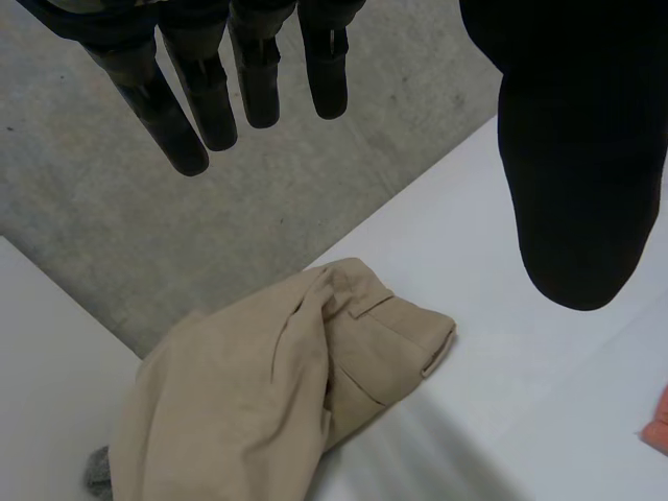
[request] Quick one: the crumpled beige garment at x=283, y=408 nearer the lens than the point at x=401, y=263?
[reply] yes
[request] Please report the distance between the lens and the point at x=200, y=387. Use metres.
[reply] 0.388
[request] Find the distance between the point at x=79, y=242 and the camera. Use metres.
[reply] 0.682
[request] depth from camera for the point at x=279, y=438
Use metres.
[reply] 0.332
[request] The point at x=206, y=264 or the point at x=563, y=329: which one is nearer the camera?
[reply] point at x=563, y=329
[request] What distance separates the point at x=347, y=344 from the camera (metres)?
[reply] 0.412
